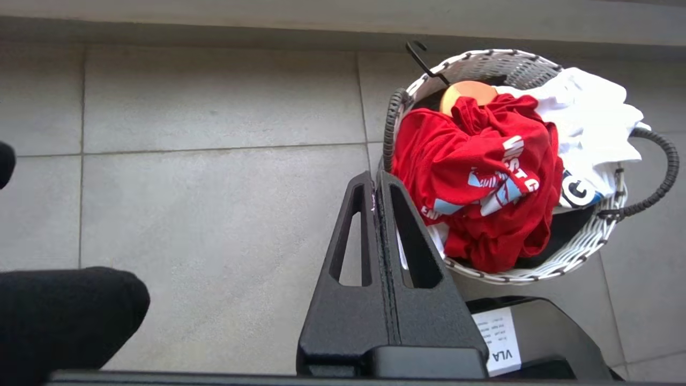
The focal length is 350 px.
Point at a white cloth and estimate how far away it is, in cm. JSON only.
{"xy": [580, 98], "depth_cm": 51.6}
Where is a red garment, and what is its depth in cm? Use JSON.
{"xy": [477, 161], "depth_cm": 37.5}
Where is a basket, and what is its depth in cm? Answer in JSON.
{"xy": [529, 70], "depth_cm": 55.2}
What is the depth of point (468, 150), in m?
0.380
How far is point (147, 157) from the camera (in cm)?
71.6
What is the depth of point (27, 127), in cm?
67.9
